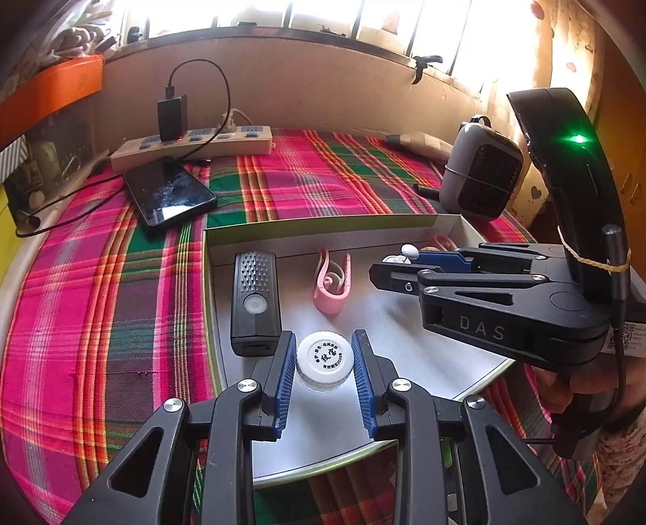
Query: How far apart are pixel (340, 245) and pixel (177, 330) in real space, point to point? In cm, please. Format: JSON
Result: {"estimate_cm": 14}
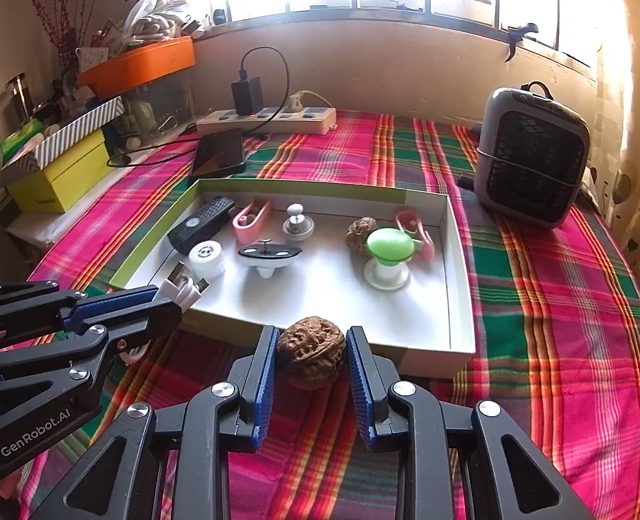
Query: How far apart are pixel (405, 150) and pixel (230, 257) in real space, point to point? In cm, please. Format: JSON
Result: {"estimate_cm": 29}
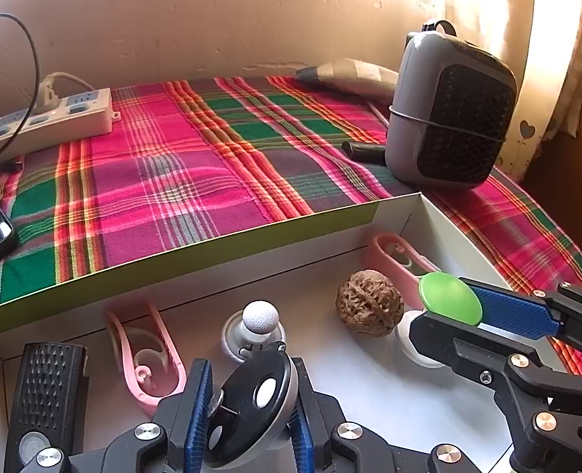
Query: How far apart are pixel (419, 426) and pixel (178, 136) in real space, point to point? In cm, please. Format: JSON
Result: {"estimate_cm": 27}
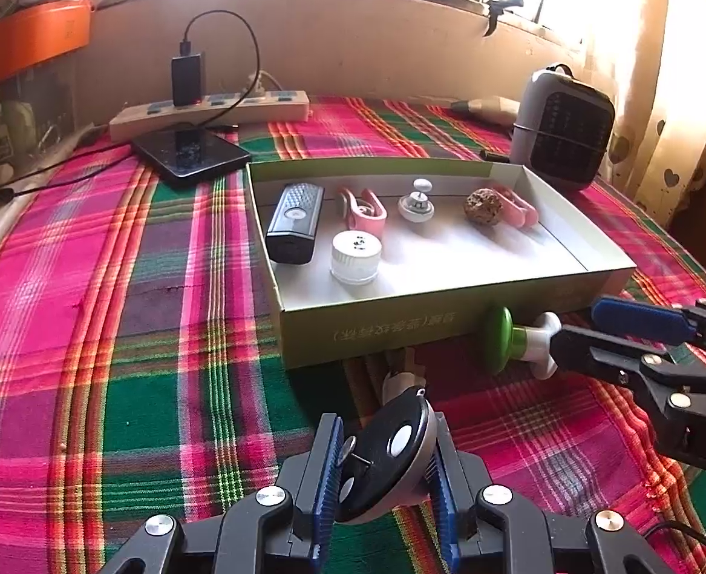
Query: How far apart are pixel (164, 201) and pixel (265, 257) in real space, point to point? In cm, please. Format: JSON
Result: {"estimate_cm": 16}
